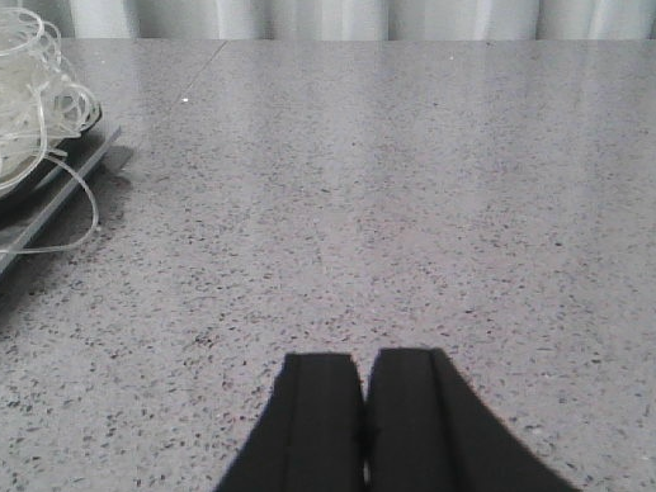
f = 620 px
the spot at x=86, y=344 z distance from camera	24.1 cm
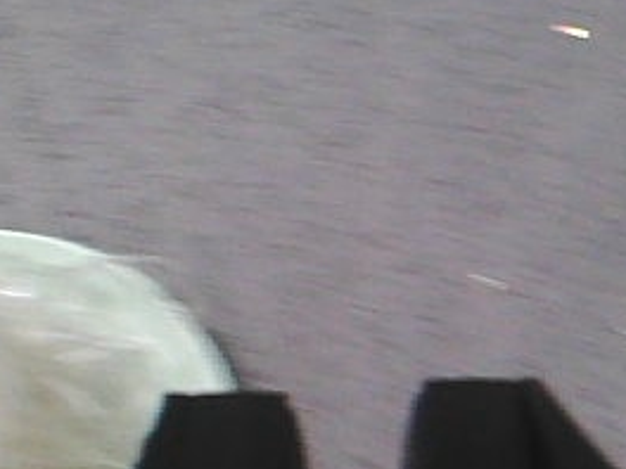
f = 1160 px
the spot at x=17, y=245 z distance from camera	37.6 cm
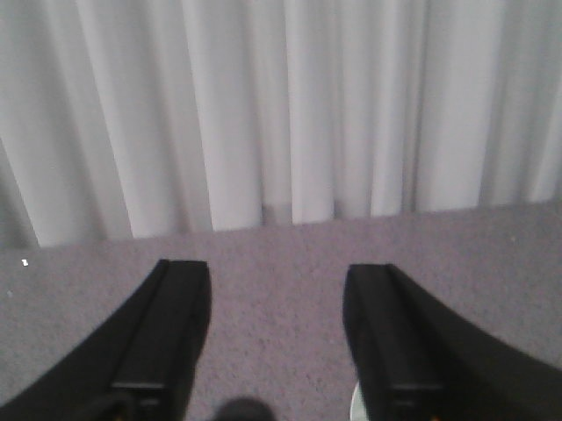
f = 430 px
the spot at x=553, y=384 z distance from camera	6.5 cm
